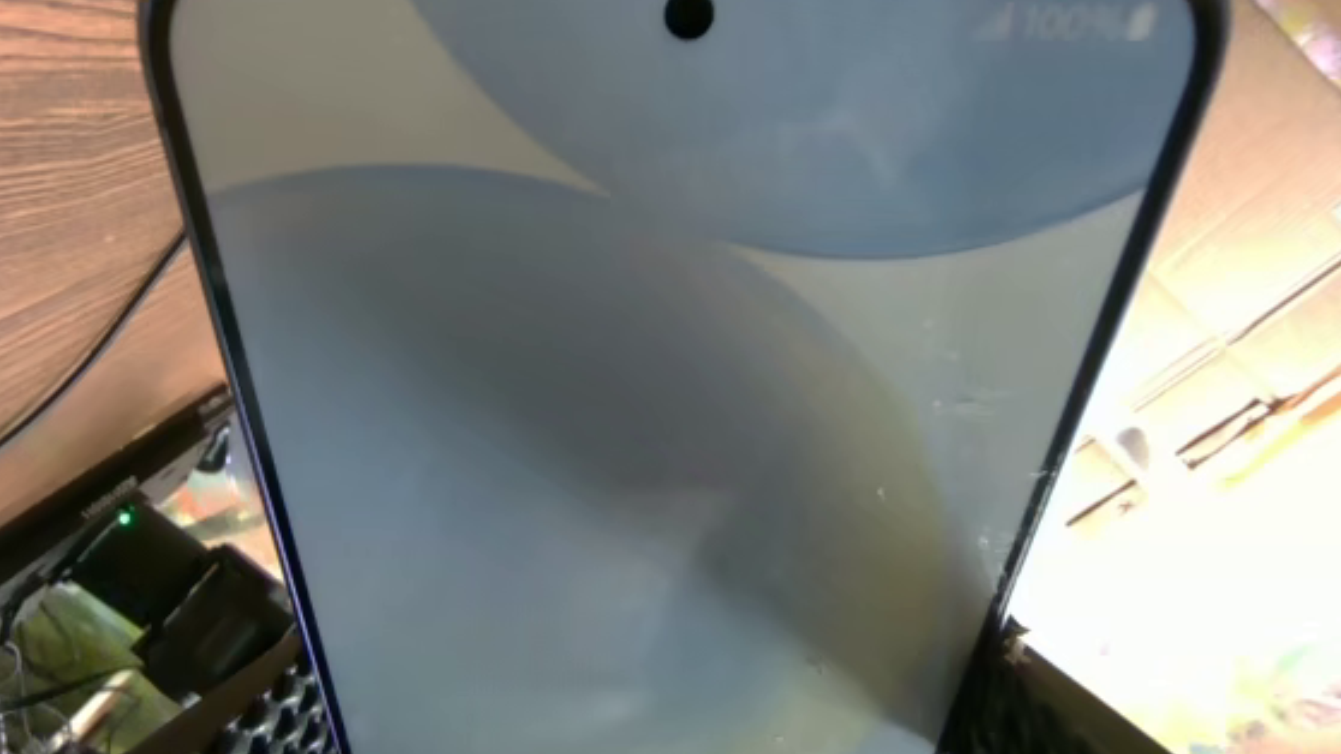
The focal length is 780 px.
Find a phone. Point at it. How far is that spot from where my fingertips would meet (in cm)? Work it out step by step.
Where the fingertips would meet: at (605, 673), depth: about 9.5 cm
Phone: at (659, 447), depth: about 7.4 cm
Ahead = object depth - fingertip depth = 7.4 - 9.5 = -2.1 cm
Right of the fingertips: about 0.5 cm
Down from the fingertips: about -2.9 cm
Total distance = sqrt(ahead^2 + right^2 + down^2) = sqrt((-2.1)^2 + 0.5^2 + (-2.9)^2) = 3.6 cm
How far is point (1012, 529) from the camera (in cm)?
7.7
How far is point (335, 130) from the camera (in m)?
0.061
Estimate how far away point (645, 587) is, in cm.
8.2
